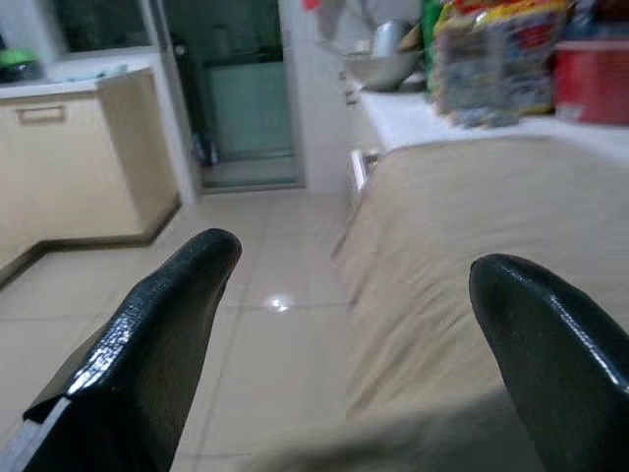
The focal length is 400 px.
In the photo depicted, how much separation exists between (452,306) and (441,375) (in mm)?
39

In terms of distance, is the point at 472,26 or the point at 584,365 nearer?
the point at 584,365

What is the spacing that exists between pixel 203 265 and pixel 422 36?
80.8cm

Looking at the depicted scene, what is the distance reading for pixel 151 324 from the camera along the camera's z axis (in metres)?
0.06

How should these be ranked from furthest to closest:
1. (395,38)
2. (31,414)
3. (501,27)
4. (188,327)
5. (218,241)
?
1. (395,38)
2. (501,27)
3. (218,241)
4. (188,327)
5. (31,414)

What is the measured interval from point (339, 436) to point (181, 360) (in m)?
0.11

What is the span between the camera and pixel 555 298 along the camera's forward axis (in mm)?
74

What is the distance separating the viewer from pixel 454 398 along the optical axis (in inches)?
5.96

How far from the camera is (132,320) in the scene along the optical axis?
6.4 centimetres

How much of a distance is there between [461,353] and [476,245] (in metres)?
0.08

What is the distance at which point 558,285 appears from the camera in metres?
0.08

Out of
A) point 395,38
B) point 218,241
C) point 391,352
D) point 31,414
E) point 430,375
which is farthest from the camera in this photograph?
point 395,38

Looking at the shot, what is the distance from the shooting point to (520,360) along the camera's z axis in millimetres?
82

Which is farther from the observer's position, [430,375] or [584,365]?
[430,375]

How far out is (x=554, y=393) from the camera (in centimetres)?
7.1

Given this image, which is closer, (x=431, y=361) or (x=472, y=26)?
(x=431, y=361)

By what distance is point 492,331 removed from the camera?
0.09m

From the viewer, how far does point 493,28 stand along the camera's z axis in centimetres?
48.8

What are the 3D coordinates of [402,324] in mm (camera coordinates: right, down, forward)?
(49, 53, 234)

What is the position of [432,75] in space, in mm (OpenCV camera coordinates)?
(165, -231, 581)

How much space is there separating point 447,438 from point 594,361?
106mm

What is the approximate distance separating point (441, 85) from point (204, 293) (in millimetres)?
537

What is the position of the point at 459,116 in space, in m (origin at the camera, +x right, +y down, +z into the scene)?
(0.171, -0.144, 0.488)
